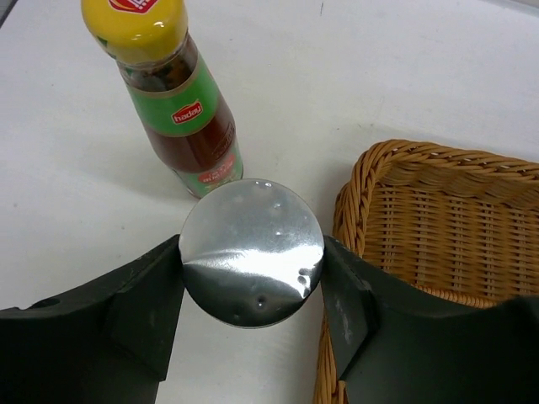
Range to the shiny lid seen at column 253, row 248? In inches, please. 4.7
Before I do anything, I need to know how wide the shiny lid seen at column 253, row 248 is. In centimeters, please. 5.3
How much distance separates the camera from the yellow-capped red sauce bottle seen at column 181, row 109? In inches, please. 5.7
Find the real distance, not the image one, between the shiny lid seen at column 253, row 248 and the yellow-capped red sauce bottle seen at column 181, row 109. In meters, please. 0.071
